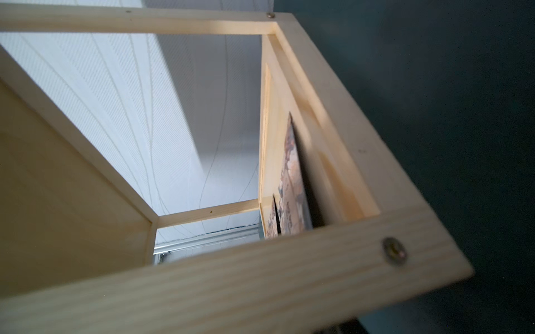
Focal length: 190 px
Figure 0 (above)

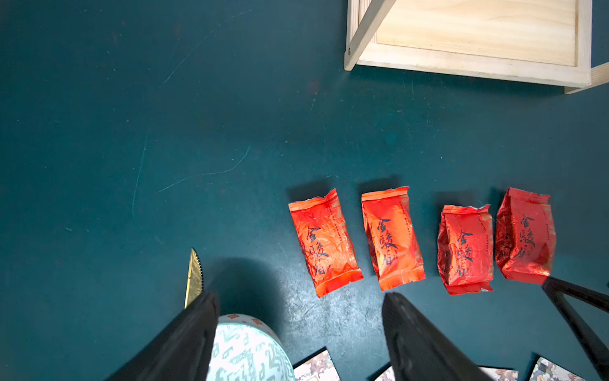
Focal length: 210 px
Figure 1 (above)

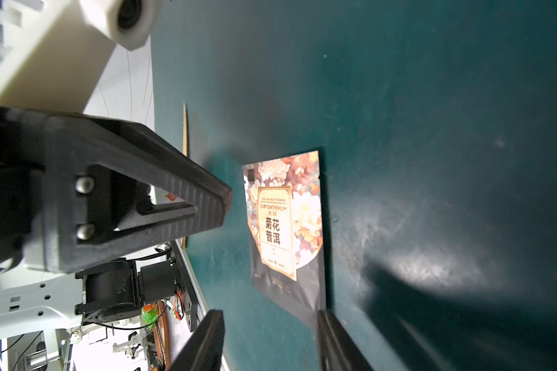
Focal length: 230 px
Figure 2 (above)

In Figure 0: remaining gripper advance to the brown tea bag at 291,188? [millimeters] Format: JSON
{"estimate_mm": 45}

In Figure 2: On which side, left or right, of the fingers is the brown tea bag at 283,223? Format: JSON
{"estimate": "right"}

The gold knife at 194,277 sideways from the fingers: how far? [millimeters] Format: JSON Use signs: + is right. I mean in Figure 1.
{"right_mm": -115}

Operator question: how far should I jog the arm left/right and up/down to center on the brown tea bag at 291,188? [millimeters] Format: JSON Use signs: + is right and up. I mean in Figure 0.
{"right_mm": 12, "up_mm": 16}

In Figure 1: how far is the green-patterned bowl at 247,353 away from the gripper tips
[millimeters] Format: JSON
{"estimate_mm": 188}

